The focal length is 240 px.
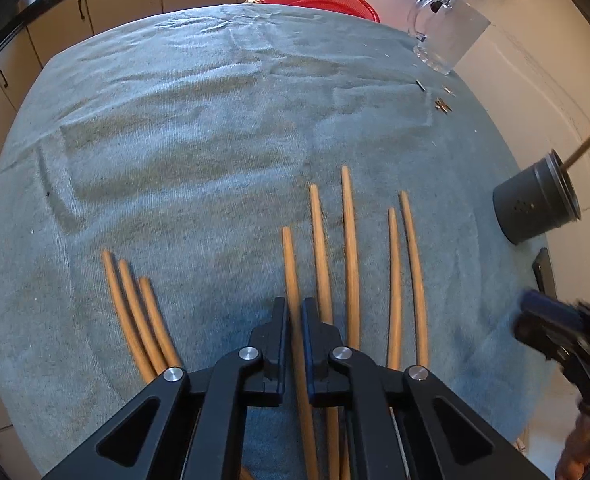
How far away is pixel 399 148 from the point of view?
0.19m

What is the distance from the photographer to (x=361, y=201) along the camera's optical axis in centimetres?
15.9

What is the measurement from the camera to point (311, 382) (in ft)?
0.23

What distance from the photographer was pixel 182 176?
136mm

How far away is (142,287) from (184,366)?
0.05 metres

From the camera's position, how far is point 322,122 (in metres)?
0.17

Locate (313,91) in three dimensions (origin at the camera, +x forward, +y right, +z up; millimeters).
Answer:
(183, 16, 128)

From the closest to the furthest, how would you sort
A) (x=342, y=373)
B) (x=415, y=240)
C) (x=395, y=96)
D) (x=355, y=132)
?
(x=342, y=373), (x=415, y=240), (x=355, y=132), (x=395, y=96)

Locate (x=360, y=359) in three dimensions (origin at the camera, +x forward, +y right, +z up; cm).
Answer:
(7.6, 2.3, -4.2)

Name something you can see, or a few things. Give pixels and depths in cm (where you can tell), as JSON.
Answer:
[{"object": "glass mug", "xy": [443, 37]}, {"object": "blue-grey towel", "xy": [197, 136], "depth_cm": 14.5}]

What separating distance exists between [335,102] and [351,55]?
11.2 centimetres

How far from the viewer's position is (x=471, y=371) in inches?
5.61

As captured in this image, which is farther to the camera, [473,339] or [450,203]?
[450,203]

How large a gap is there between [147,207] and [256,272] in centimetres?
7.6

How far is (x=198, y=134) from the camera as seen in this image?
146 mm

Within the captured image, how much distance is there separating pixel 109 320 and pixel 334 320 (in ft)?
0.42

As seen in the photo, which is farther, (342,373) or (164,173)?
(164,173)

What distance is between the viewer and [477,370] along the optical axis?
0.472 ft
